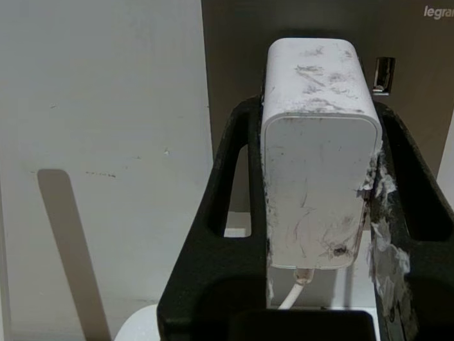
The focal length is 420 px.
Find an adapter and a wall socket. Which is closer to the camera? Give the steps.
Adapter: pixel (319, 150), depth: about 10.5 cm
Wall socket: pixel (430, 80), depth: about 15.0 cm
Depths: 10.5 < 15.0
Answer: adapter
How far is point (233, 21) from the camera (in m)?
0.140
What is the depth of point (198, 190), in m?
0.183
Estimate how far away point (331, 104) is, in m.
0.101
